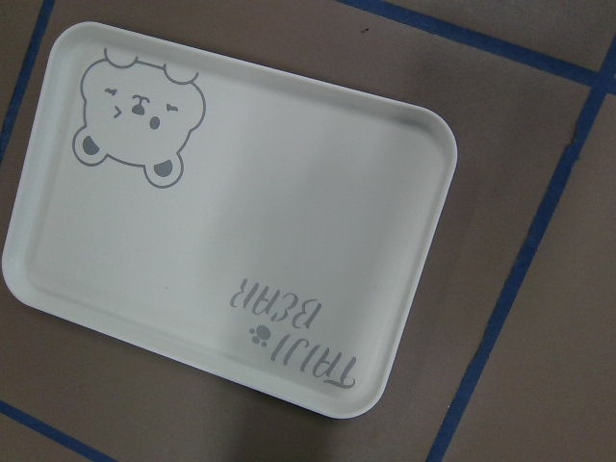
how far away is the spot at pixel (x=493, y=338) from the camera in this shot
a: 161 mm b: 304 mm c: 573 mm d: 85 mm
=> b
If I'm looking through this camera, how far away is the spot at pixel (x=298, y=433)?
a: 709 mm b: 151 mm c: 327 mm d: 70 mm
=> c
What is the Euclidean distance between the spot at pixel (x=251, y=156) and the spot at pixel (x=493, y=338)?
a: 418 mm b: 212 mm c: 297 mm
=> b
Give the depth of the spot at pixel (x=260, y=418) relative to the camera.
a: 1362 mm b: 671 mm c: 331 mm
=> c
